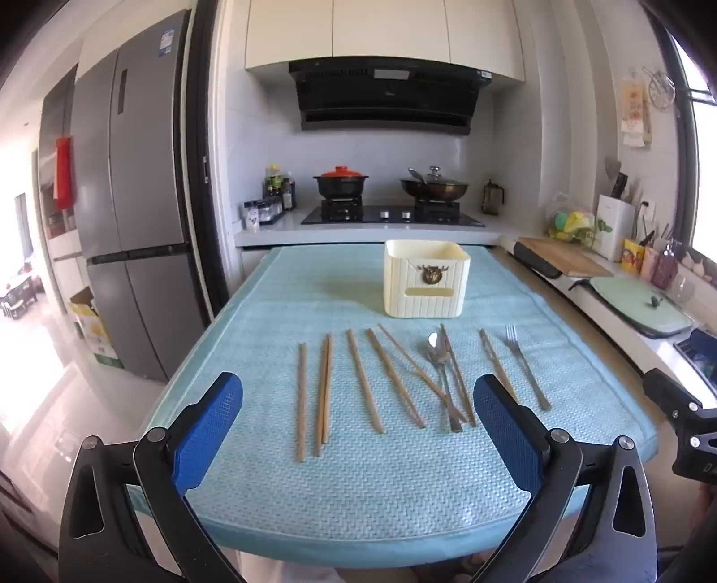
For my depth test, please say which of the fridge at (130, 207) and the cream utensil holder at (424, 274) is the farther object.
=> the fridge
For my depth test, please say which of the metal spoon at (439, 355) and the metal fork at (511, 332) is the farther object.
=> the metal fork
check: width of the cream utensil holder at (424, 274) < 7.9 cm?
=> no
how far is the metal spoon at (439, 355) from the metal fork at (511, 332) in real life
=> 7.4 in
